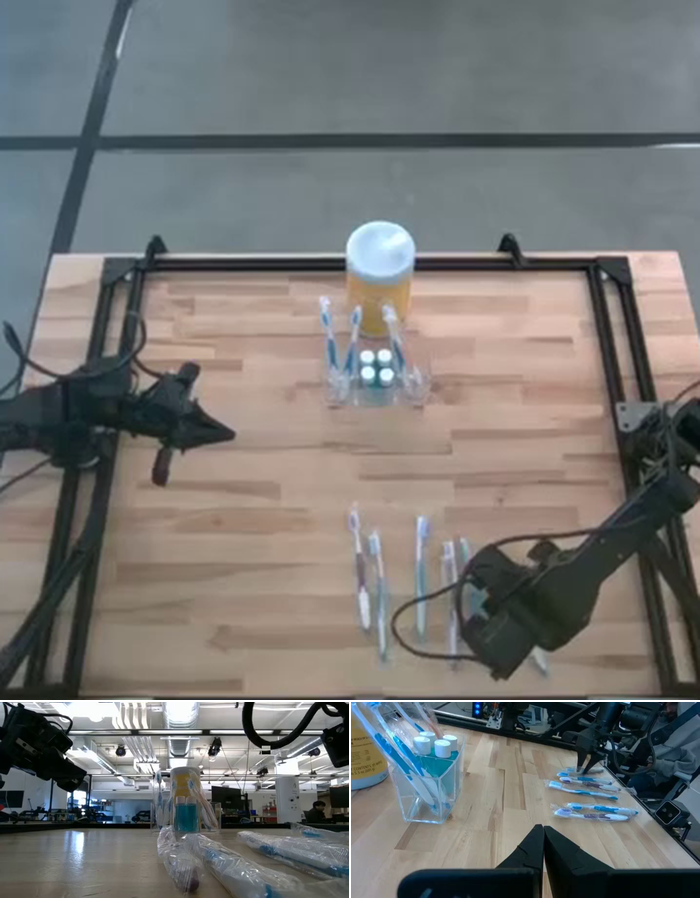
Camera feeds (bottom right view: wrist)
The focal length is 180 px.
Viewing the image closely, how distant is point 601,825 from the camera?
0.34 m

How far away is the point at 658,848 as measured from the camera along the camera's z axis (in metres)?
0.33

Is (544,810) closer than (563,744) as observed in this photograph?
Yes

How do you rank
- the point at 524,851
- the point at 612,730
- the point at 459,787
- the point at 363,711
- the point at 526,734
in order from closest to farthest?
the point at 524,851 < the point at 363,711 < the point at 459,787 < the point at 612,730 < the point at 526,734

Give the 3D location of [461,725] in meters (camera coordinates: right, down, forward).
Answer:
(-0.229, -0.269, 0.619)

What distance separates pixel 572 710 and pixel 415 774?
90.3 centimetres

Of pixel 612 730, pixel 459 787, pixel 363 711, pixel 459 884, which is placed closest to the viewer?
pixel 459 884

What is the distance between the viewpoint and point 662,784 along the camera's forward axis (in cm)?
126.8

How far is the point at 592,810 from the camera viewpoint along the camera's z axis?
375mm

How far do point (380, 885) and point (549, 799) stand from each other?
0.29 m

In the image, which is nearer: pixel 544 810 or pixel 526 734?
pixel 544 810

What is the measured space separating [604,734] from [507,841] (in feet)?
1.16

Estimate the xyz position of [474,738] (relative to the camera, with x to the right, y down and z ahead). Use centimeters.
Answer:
(-16.9, -20.3, 56.5)

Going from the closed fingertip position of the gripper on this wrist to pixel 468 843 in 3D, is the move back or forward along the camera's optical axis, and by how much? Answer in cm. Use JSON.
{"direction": "forward", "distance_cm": 12.6}

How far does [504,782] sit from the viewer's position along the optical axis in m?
0.38

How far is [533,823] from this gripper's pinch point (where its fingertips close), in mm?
188

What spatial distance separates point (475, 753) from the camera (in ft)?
1.59

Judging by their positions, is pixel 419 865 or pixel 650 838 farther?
pixel 650 838

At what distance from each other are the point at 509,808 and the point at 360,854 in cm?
19.9

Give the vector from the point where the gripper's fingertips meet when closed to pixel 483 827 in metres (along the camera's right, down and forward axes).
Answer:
(-0.074, 0.019, 0.154)

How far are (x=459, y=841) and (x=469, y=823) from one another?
3.5 cm

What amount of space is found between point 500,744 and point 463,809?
359 millimetres

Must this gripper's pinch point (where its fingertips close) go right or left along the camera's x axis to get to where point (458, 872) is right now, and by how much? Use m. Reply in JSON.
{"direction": "left", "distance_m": 0.024}

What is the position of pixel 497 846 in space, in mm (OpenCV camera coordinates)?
(-41, 62, 243)

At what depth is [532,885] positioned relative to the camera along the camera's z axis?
36 millimetres

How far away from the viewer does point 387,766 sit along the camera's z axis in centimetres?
31.1

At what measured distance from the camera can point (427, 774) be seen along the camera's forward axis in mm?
247
